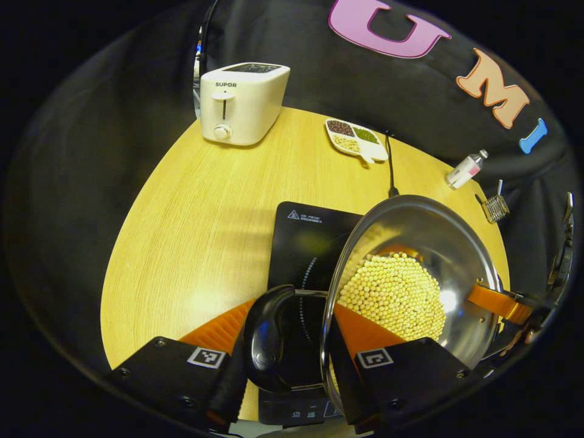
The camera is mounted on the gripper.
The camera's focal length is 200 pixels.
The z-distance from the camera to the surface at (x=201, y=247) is 234 mm.
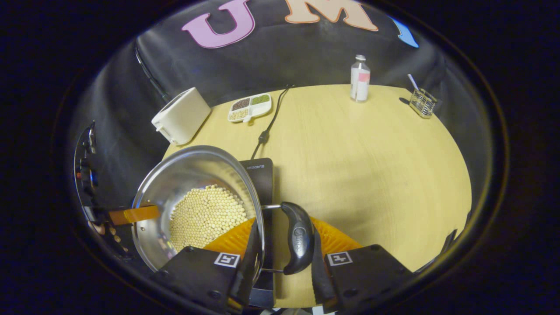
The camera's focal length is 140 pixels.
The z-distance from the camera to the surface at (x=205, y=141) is 436 mm.
